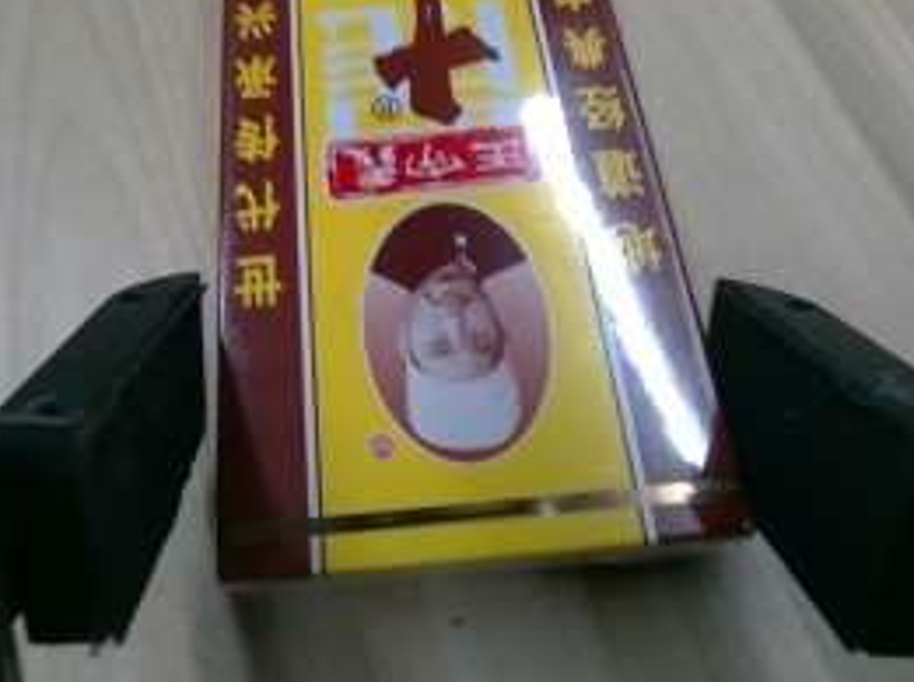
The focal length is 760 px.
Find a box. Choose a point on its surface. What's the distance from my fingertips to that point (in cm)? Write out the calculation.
Where the fingertips would meet: pixel (436, 324), depth ≈ 11.2 cm
Box: pixel (467, 407), depth ≈ 8.6 cm
Ahead = object depth - fingertip depth = 8.6 - 11.2 = -2.6 cm
Right of the fingertips ≈ 0.1 cm
Down from the fingertips ≈ 0.7 cm
Distance = √(ahead² + right² + down²) = √((-2.6)² + 0.1² + 0.7²) = 2.7 cm
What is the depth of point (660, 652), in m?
0.10
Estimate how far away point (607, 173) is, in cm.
9.9
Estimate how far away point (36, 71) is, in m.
0.14
